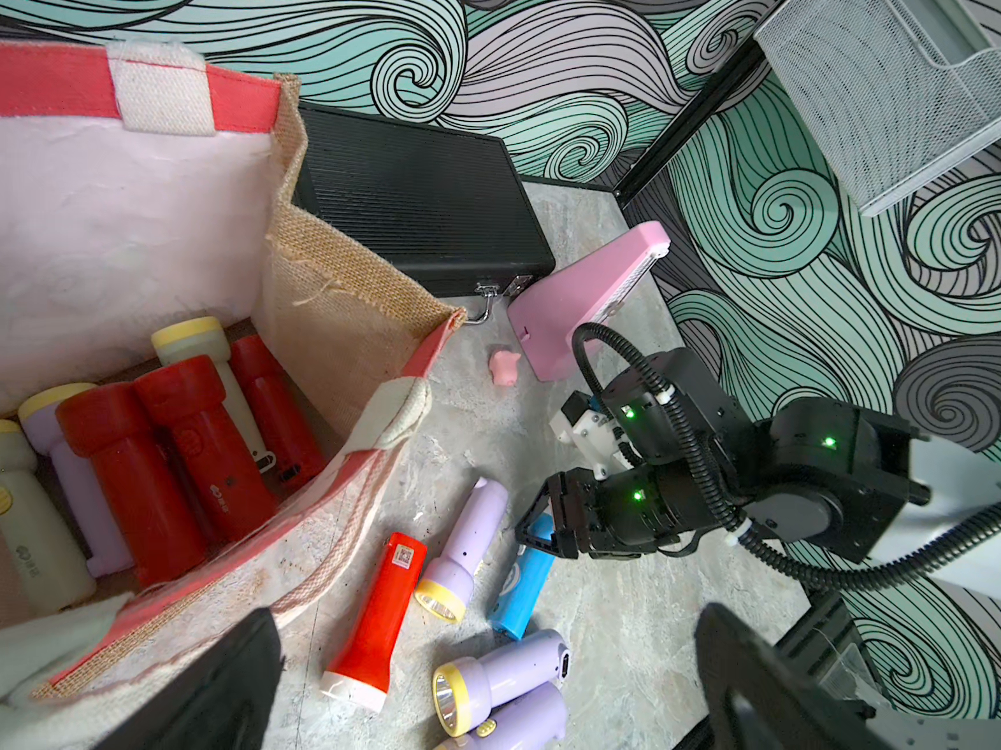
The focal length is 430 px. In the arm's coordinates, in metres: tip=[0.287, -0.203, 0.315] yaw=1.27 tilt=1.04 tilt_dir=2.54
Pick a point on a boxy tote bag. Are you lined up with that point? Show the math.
Boxy tote bag: at (339, 304)
Where the gripper would land if it went straight down: (312, 624)
Offset right in the image ≈ -0.036 m, after correcting for the viewing angle (in raw pixels, the point is right of the landing spot)
Offset up in the image ≈ 0.145 m
Image right, in the arm's axes = (cos(yaw), sin(yaw)) = (cos(1.27), sin(1.27)) = (0.296, 0.955)
Image up, in the arm's axes = (-sin(yaw), cos(yaw)) = (-0.955, 0.296)
Move = offset right × image right + offset up × image up = -0.036 × (0.296, 0.955) + 0.145 × (-0.955, 0.296) = (-0.149, 0.009) m
Target = tip + move = (0.287, -0.203) + (-0.149, 0.009) = (0.138, -0.194) m
Distance to move = √((-0.149)² + 0.009²) = 0.149 m
Lined up (within 0.02 m)? 0.149 ≥ 0.02, so no
